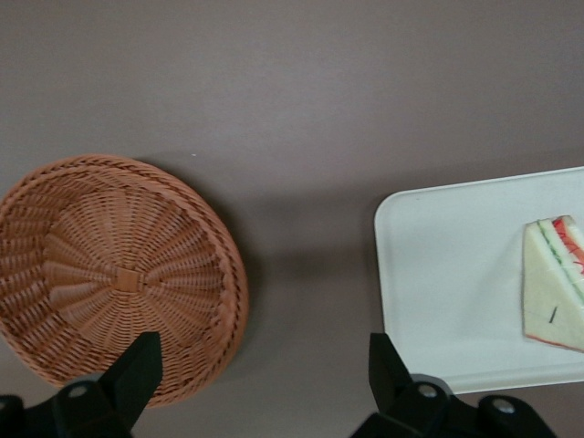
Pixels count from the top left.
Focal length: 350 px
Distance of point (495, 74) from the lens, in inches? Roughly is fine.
14
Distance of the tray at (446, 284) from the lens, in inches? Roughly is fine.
16
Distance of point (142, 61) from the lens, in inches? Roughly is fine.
15
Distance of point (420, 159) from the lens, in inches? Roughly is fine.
15
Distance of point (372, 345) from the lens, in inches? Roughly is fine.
5
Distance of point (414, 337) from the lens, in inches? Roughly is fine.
17
